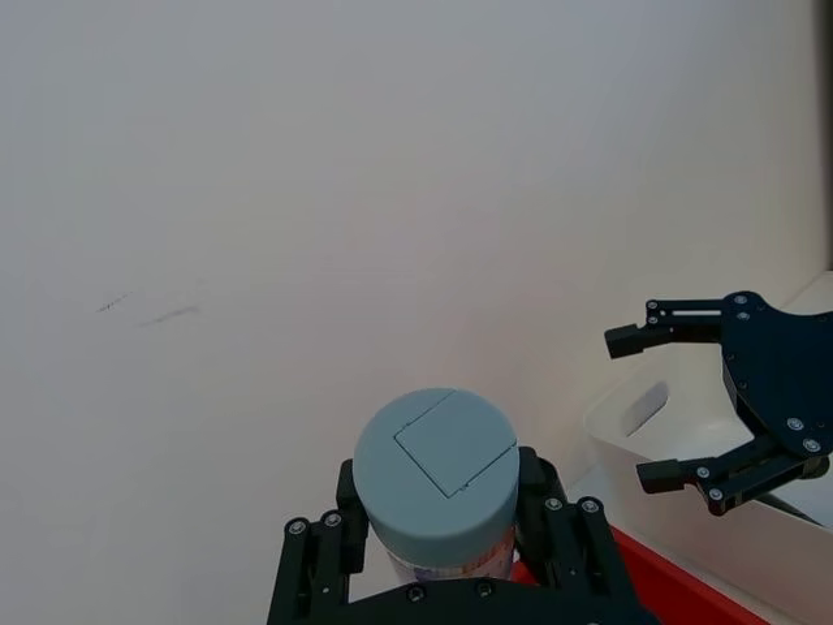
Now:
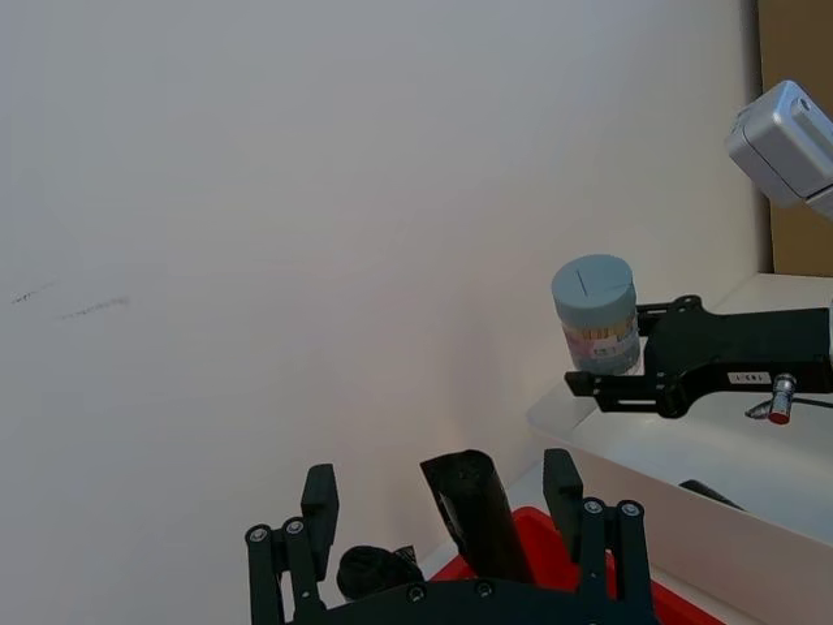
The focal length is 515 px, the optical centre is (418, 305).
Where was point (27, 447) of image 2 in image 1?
[111, 446]
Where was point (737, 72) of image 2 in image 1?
[808, 59]
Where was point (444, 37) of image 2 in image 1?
[501, 39]
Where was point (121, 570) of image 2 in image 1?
[195, 565]
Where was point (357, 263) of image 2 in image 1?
[415, 268]
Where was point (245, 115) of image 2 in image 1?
[308, 125]
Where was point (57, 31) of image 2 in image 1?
[138, 54]
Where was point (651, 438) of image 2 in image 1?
[714, 445]
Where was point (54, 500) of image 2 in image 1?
[134, 497]
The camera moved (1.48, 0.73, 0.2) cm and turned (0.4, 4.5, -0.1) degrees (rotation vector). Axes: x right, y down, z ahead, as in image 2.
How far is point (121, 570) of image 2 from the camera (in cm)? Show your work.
Same point in image 1: (195, 565)
Lens distortion: small
With the camera's turn undone = (195, 565) rotated by (-0.4, -4.5, 0.1) degrees = (144, 579)
Disparity in x = 144 - 121 = 23 px
Pixels from centre = 144 - 418 = -274 px
Depth = (focal length * move right - pixels from centre * move ahead) / disparity = (515 * 1.48 - (-274) * 0.2) / 23 = (762.2 - (-54.8)) / 23 = 817 / 23 = 35.5 cm
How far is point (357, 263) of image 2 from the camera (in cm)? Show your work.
Same point in image 1: (415, 268)
Lens distortion: small
With the camera's turn undone = (415, 268) rotated by (-0.4, -4.5, 0.1) degrees = (375, 271)
Disparity in x = 375 - 357 = 18 px
Pixels from centre = 375 - 418 = -43 px
Depth = (focal length * move right - pixels from centre * move ahead) / disparity = (515 * 1.48 - (-43) * 0.2) / 18 = (762.2 - (-8.6)) / 18 = 770.8 / 18 = 42.8 cm
